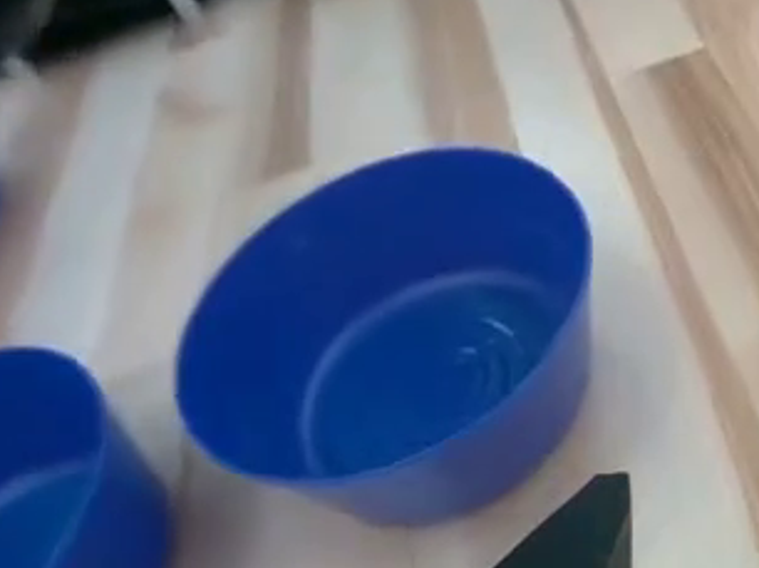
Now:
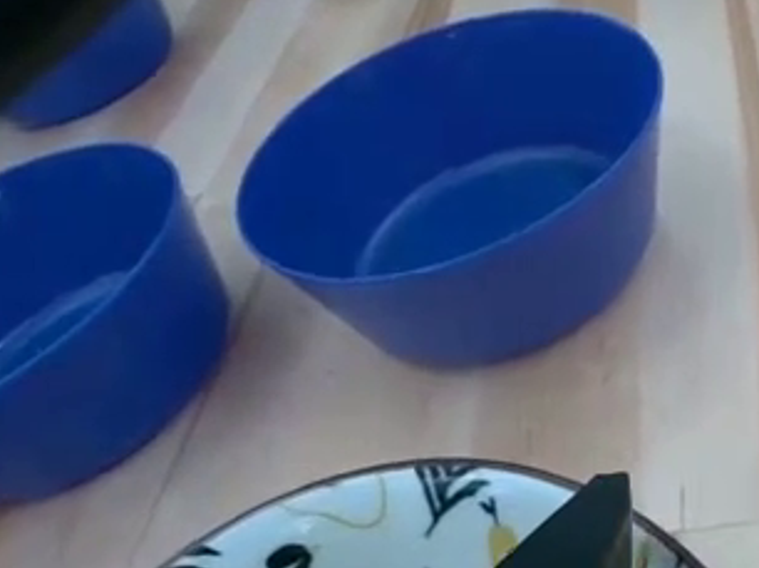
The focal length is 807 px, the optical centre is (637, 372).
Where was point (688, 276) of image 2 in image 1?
[635, 387]
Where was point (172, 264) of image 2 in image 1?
[112, 472]
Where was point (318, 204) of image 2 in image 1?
[249, 377]
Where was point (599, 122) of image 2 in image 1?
[518, 247]
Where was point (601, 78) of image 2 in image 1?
[510, 205]
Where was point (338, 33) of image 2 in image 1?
[192, 159]
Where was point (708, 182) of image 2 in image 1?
[627, 286]
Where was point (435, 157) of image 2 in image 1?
[350, 299]
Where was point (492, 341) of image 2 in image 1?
[471, 494]
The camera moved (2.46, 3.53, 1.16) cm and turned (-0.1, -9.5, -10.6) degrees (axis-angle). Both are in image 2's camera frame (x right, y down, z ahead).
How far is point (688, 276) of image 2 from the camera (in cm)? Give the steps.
Match in image 1: (635, 387)
Lens distortion: small
Corrected for the turn = (635, 387) rotated by (0.1, 9.5, 10.6) degrees = (767, 398)
Disparity in y = 398 - 276 = 122 px
Pixels from centre = 398 - 372 = 26 px
Depth = (focal length * move down - pixels from centre * move ahead) / disparity = (807 * 3.53 - 26 * 1.16) / 122 = (2848.71 - 30.16) / 122 = 2818.55 / 122 = 23.1 cm
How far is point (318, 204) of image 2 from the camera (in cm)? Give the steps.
Match in image 1: (249, 377)
Lens distortion: small
Corrected for the turn = (249, 377) rotated by (0.1, 9.5, 10.6) degrees = (408, 320)
Disparity in y = 320 - 204 = 116 px
Pixels from centre = 320 - 372 = -52 px
Depth = (focal length * move down - pixels from centre * move ahead) / disparity = (807 * 3.53 - (-52) * 1.16) / 116 = (2848.71 - (-60.32)) / 116 = 2909.03 / 116 = 25.1 cm
